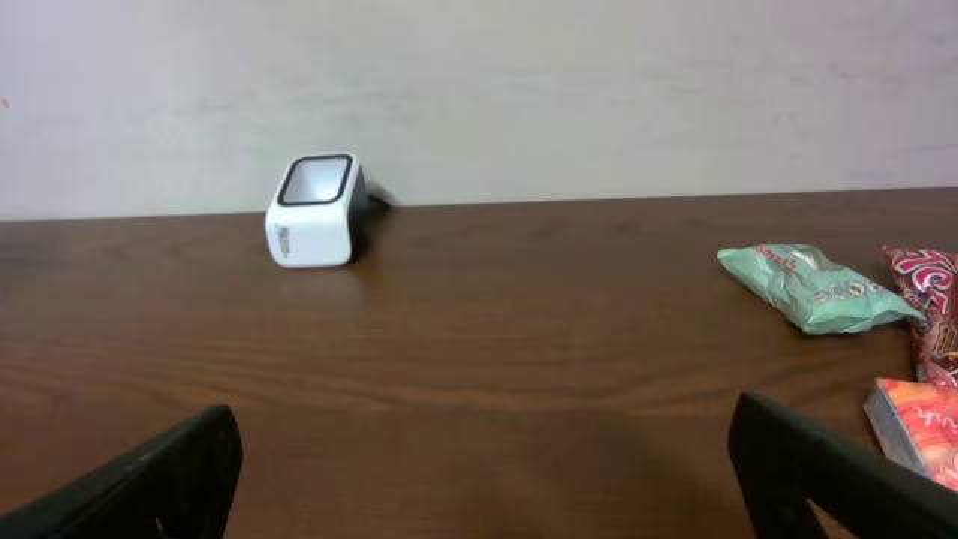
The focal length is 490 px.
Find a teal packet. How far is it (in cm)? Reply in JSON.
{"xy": [830, 300], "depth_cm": 34.0}
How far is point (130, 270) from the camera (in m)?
0.552
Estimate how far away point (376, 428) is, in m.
0.321
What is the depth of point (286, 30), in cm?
53.8
